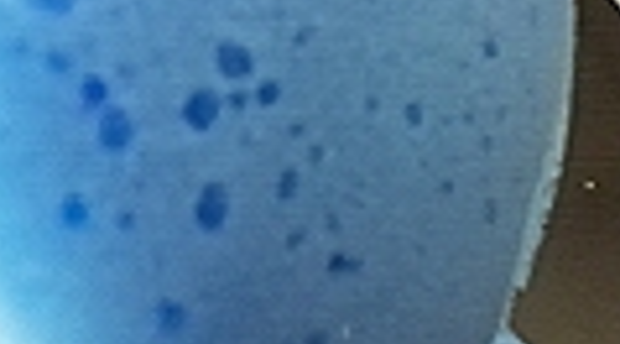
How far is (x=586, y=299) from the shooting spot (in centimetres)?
24.2

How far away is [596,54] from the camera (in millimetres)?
218

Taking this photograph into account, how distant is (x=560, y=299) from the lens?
245mm

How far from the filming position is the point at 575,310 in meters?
0.244

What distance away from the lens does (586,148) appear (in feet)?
0.738

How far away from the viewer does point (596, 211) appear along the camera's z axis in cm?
23.0

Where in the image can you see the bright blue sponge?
(216,143)

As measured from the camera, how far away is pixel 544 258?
0.799 feet

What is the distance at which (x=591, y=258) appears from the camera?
9.30 inches
